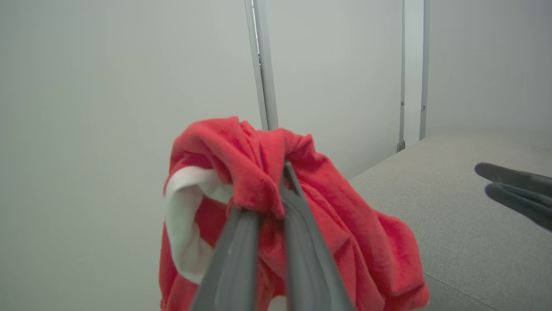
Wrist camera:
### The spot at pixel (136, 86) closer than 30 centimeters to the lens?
no

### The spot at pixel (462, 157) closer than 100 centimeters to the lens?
yes

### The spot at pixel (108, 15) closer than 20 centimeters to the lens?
no

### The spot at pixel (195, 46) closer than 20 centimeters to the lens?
no

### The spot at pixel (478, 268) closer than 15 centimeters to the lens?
no

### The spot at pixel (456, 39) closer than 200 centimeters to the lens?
yes

